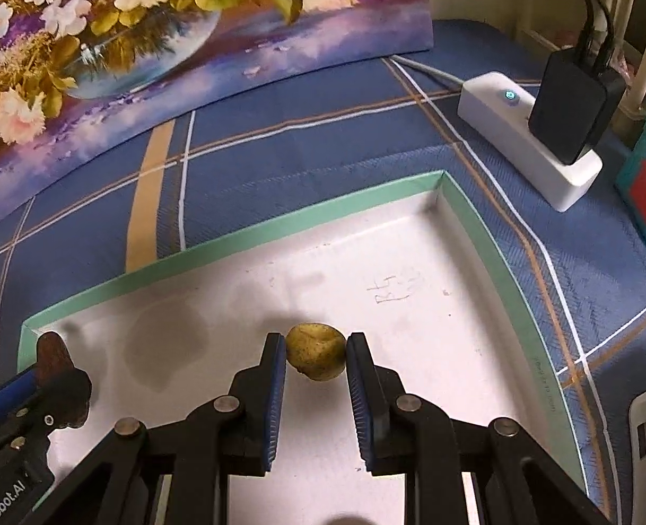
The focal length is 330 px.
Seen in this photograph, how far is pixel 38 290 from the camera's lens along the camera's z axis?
0.649 ft

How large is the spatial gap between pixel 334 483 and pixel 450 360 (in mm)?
77

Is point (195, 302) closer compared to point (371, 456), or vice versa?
point (371, 456)

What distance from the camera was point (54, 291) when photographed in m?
0.193

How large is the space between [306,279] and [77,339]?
16.4cm

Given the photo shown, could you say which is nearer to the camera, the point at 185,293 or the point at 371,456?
the point at 371,456

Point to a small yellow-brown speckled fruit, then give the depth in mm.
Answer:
(316,351), 124 mm

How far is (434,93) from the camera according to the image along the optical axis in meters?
0.235

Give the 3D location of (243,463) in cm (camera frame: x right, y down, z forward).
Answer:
(-1.7, 4.5, 6.1)

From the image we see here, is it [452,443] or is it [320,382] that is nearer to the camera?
[452,443]

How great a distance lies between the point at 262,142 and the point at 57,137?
23.5 cm

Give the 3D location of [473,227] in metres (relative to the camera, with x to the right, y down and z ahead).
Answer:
(0.072, -0.016, 0.142)

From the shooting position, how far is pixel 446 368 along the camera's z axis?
0.452 feet

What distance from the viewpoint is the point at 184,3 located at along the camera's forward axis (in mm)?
190

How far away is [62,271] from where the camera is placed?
0.201m

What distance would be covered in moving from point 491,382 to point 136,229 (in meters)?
0.235

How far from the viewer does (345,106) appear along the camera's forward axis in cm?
23.7

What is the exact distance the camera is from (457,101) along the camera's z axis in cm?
22.8
